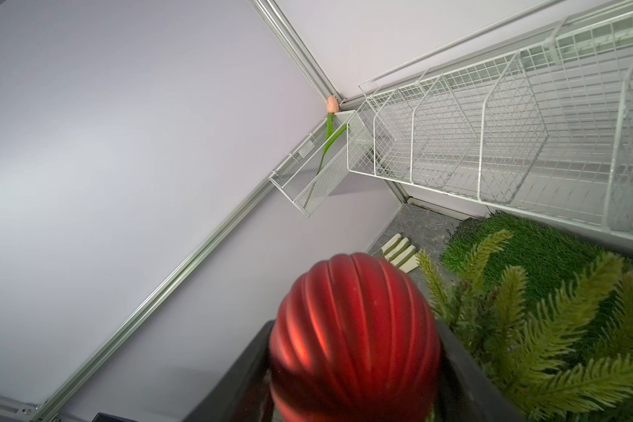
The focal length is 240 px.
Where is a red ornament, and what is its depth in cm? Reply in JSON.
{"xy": [354, 345], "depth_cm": 6.4}
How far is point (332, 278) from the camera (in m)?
0.074
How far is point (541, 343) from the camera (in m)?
0.147
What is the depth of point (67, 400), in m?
0.564
